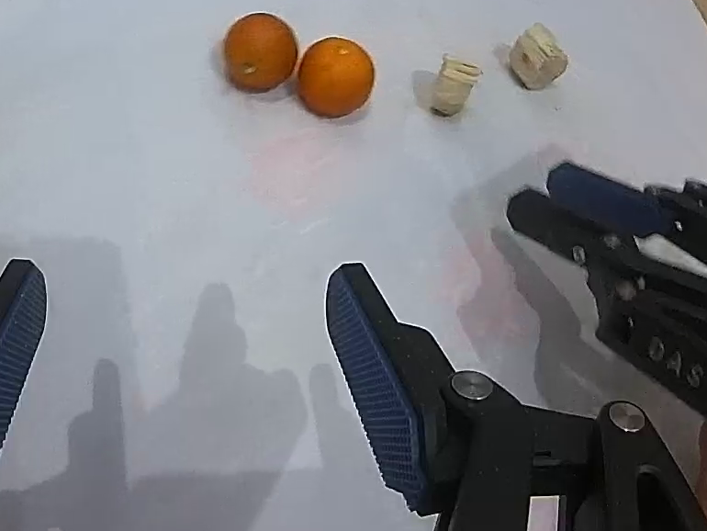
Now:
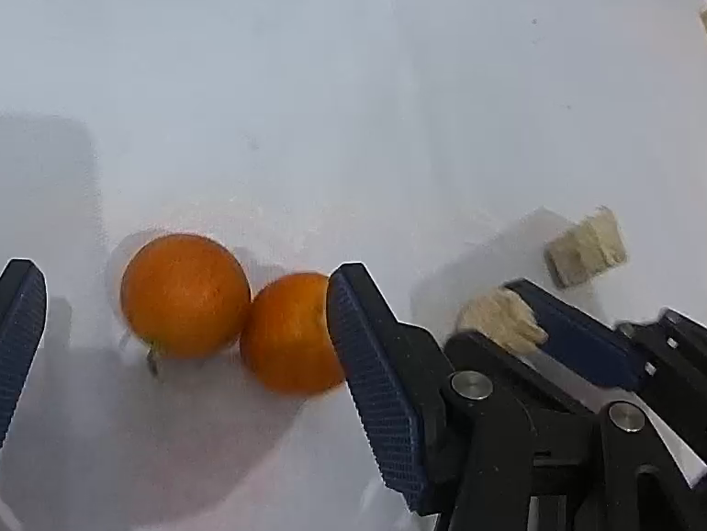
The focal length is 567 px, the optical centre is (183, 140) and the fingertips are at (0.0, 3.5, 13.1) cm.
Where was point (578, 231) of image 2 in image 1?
[522, 40]
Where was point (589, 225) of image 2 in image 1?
[530, 35]
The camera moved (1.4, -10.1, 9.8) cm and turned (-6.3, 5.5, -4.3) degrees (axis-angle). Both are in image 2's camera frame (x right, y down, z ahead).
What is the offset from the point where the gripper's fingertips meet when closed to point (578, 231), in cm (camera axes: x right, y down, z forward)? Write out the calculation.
In image 1: (522, 40)
Lens distortion: too large to triangulate
Estimated depth ≈ 16.9 cm
Right of the camera ≈ 14.5 cm
Down from the camera ≈ 3.3 cm
Offset = (right, down, depth) - fingertips = (14.5, 3.3, 16.9) - (0.0, 3.5, 13.1) = (14.5, -0.2, 3.8) cm
Between the fingers? no
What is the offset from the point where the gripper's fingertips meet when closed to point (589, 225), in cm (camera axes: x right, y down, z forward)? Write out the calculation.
In image 1: (530, 35)
Lens distortion: too large to triangulate
Estimated depth ≈ 16.7 cm
Right of the camera ≈ 14.9 cm
Down from the camera ≈ 3.1 cm
Offset = (right, down, depth) - fingertips = (14.9, 3.1, 16.7) - (0.0, 3.5, 13.1) = (14.9, -0.4, 3.6) cm
Between the fingers? no
